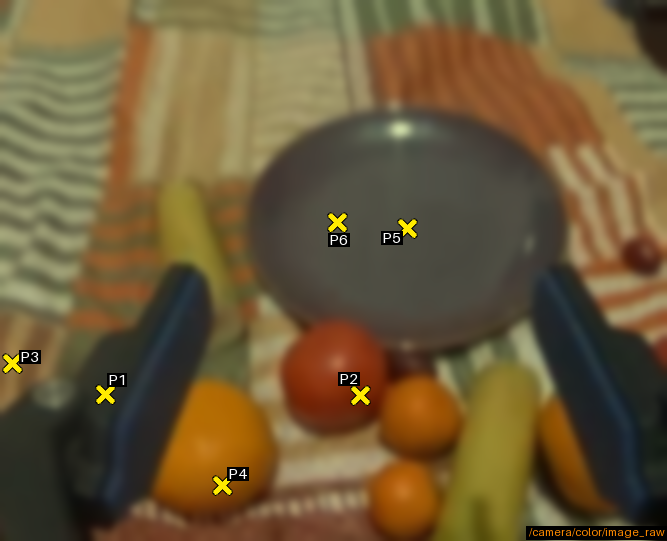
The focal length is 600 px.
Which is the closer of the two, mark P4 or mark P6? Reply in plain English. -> Between mark P4 and mark P6, the one that comes first in depth is mark P4.
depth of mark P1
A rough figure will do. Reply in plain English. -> The distance from the camera to mark P1 is 8 cm.
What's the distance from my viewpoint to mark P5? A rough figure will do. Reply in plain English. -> Seen from the camera, mark P5 lies at a depth of 37 cm.
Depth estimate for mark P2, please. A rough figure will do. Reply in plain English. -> The camera sees mark P2 at a depth of 26 cm.
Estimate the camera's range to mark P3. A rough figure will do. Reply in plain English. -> The camera is separated from mark P3 by 29 cm.
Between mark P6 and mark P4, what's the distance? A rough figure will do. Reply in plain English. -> The distance of mark P6 from mark P4 is about 19 cm.
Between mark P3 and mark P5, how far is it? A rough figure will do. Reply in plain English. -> Between mark P5 and mark P3, the distance is 24 cm.
